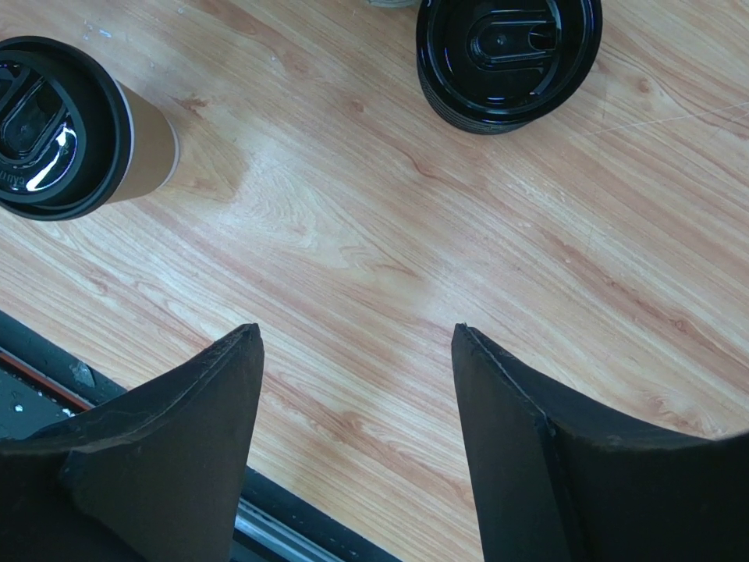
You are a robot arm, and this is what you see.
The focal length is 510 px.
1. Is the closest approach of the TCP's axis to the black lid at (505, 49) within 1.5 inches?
No.
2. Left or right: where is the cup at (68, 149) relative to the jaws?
Left.
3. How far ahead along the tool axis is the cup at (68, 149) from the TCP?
11.9 centimetres.
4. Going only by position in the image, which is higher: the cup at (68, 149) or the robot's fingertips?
The cup at (68, 149).
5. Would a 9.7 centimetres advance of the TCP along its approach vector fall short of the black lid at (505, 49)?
Yes.
